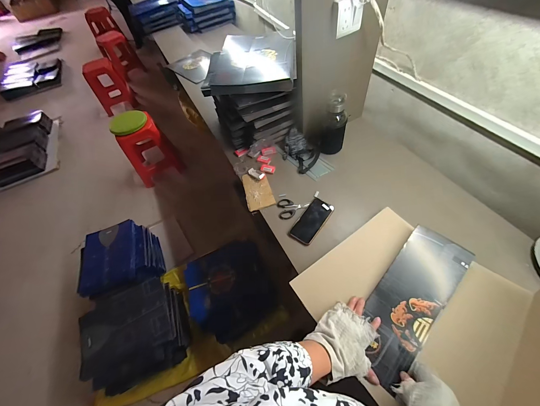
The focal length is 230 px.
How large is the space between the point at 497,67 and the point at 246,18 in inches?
75.12

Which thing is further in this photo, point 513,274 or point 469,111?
point 469,111

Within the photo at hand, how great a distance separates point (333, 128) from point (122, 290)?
141.2 centimetres

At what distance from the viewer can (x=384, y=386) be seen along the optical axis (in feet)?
1.581

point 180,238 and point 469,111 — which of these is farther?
point 180,238

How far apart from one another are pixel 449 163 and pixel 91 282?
1966mm

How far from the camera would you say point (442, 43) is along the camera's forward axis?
0.705 meters

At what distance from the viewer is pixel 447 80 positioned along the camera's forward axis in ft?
2.477

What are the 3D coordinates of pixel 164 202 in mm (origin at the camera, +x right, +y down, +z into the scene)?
(-872, -6, 1889)

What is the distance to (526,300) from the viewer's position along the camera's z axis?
0.542 metres

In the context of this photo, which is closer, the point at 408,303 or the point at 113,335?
the point at 408,303

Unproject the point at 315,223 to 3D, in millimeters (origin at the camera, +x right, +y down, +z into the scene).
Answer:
(145, 67, 732)

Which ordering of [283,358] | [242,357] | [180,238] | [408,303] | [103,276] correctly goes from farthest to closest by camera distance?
[180,238]
[103,276]
[408,303]
[283,358]
[242,357]

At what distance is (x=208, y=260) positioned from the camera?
1.246m

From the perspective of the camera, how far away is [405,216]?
730mm

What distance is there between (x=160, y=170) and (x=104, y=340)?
63.47 inches

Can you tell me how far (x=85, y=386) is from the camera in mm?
1418

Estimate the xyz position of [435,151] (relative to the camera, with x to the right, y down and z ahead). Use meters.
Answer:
(0.662, -0.207, 0.914)

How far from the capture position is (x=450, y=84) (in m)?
0.752

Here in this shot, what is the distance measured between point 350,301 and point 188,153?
2274 millimetres

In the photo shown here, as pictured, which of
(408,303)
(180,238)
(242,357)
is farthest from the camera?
(180,238)

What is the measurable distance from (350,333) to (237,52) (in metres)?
1.053

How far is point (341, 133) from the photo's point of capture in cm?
85.9
